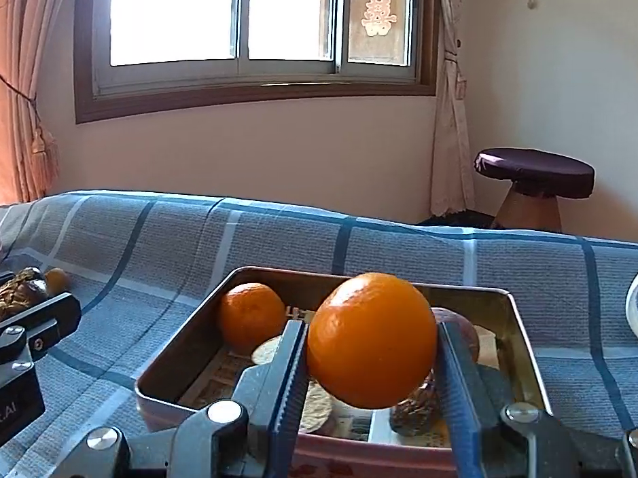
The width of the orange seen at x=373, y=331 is 3.6 cm.
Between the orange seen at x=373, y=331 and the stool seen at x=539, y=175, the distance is 183.5 cm.
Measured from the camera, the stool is 175.2 cm away.
